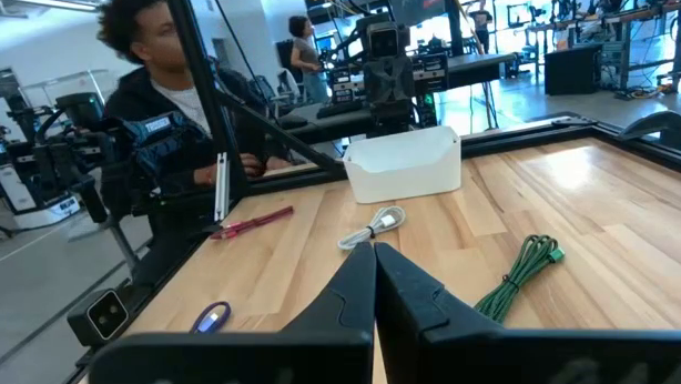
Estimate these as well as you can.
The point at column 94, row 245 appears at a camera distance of 3099 millimetres.
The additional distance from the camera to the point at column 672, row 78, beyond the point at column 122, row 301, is 3342 millimetres.
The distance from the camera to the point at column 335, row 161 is 762 millimetres.
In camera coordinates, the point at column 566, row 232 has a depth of 419 millimetres.
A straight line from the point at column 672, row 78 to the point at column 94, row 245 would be 5944 millimetres long.
